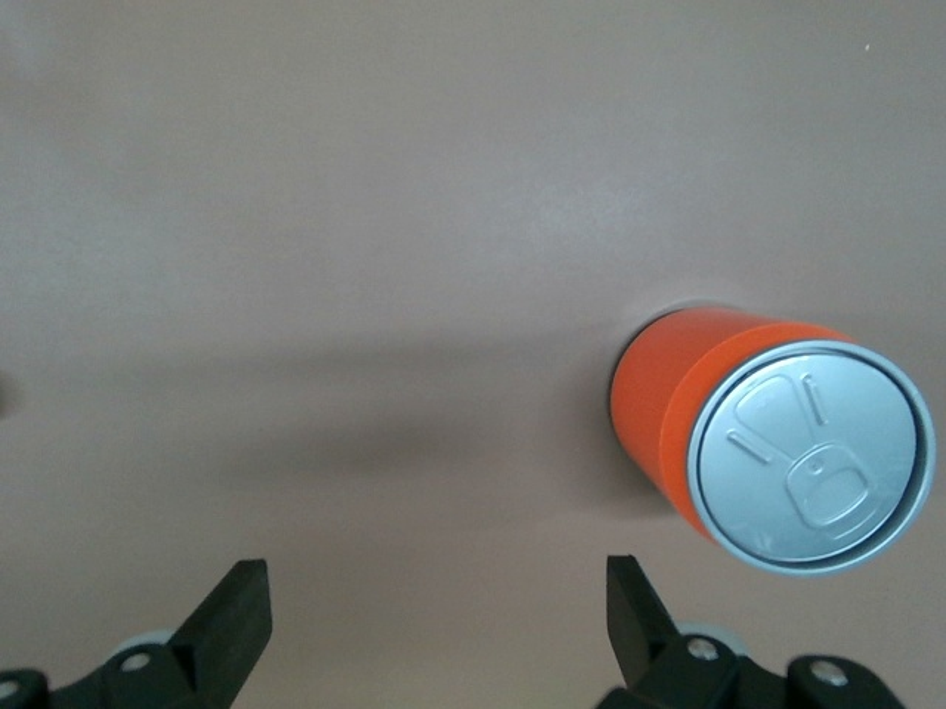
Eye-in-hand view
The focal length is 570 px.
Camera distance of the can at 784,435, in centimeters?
38.0 centimeters
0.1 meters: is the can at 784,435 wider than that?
Yes
